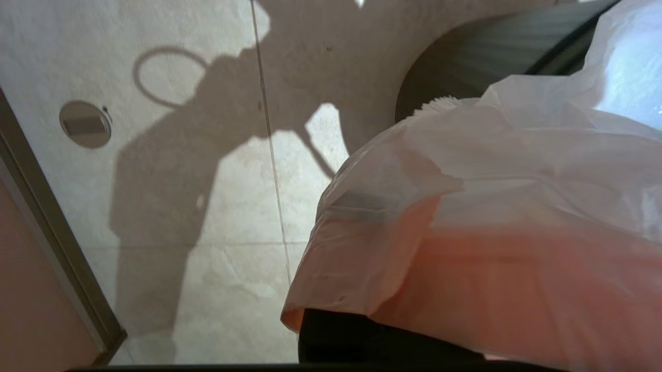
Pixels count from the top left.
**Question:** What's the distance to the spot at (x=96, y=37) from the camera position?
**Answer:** It's roughly 14.3 inches from the lens.

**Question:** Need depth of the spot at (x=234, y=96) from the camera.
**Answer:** 15.0 inches from the camera.

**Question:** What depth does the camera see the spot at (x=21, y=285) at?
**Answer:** Maybe 16.0 inches.

